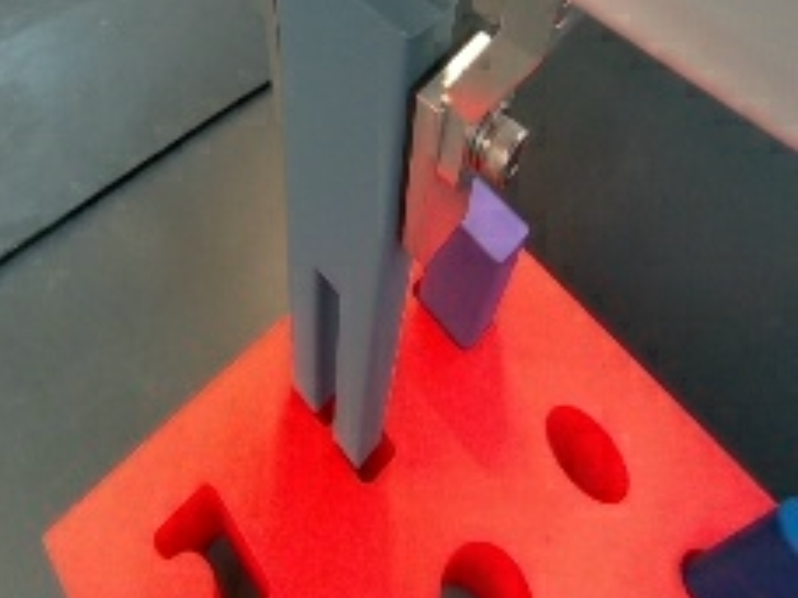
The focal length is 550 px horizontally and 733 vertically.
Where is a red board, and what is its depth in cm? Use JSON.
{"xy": [533, 470], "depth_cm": 22.6}
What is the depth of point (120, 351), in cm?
29.3
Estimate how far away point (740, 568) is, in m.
0.19
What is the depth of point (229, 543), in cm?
24.5
